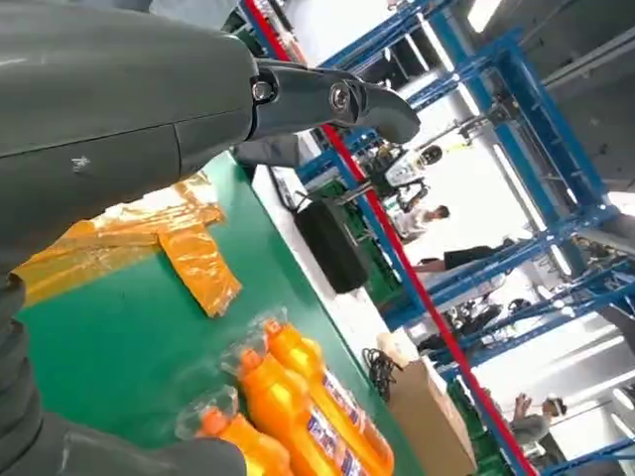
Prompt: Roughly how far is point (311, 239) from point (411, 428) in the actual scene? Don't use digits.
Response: fifty centimetres

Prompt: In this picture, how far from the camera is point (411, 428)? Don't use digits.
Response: ninety-three centimetres

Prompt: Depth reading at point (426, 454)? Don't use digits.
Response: ninety-two centimetres

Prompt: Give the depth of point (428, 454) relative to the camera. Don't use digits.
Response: ninety-two centimetres

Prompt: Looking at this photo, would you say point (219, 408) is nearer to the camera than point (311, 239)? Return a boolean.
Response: true

